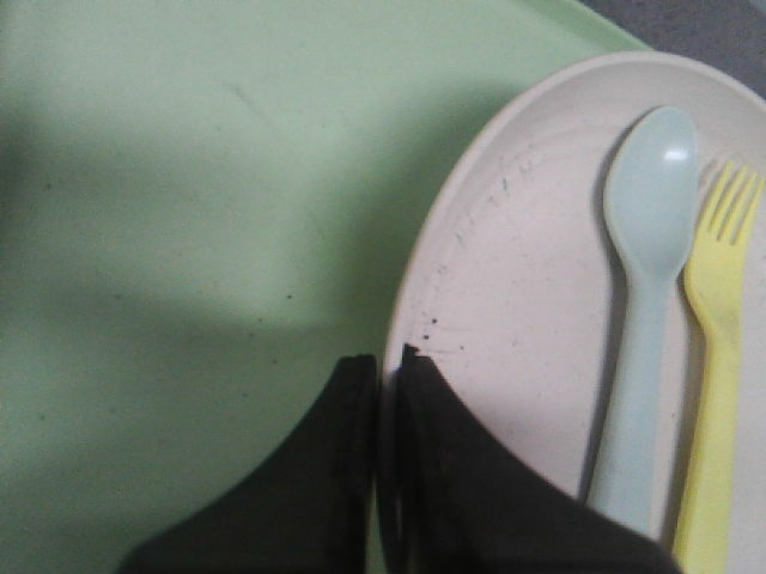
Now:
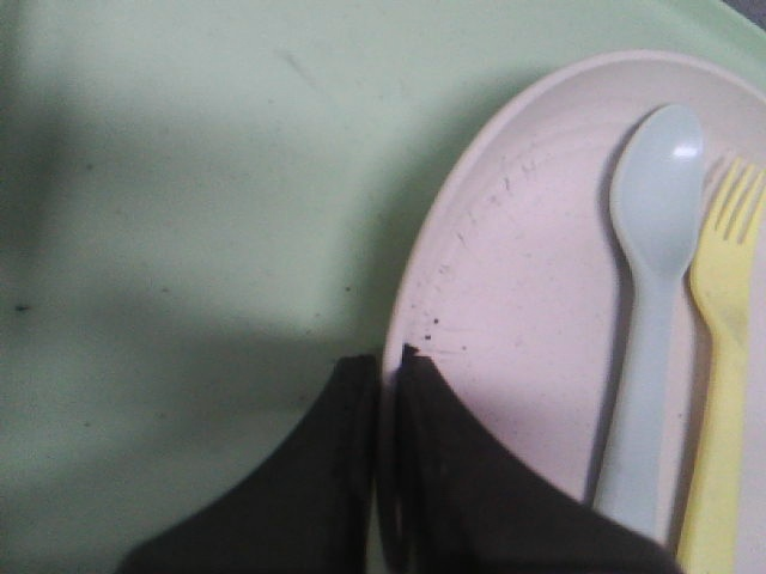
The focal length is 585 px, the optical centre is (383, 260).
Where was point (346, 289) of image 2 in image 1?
[289, 297]
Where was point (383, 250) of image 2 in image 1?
[325, 261]
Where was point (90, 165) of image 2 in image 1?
[52, 185]
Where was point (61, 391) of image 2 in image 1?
[22, 386]
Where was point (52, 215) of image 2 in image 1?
[16, 229]
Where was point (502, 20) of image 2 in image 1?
[437, 56]
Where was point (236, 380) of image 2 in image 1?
[184, 378]
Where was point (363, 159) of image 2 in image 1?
[306, 180]
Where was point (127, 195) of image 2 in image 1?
[85, 211]
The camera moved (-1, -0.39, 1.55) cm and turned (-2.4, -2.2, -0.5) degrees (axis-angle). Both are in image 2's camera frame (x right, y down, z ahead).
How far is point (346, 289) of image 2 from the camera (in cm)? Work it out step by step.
Match in image 1: (289, 297)
Lens distortion: small
With the camera's turn undone = (289, 297) rotated by (2.4, 2.2, 0.5) degrees = (312, 272)
Shift in x = 312 - 346 = -34 px
Pixels from centre = 312 - 383 = -71 px
Depth = (focal length * move right - pixels from centre * move ahead) / shift = (585 * (-1) - (-71) * 1.55) / (-34) = (-585 - (-110.05)) / (-34) = -474.95 / (-34) = 14.0 cm
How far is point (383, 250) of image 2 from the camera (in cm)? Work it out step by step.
Match in image 1: (325, 261)
Lens distortion: small
With the camera's turn undone = (325, 261) rotated by (2.4, 2.2, 0.5) degrees = (348, 236)
Shift in x = 348 - 383 = -35 px
Pixels from centre = 348 - 383 = -35 px
Depth = (focal length * move right - pixels from centre * move ahead) / shift = (585 * (-1) - (-35) * 1.55) / (-35) = (-585 - (-54.25)) / (-35) = -530.75 / (-35) = 15.2 cm
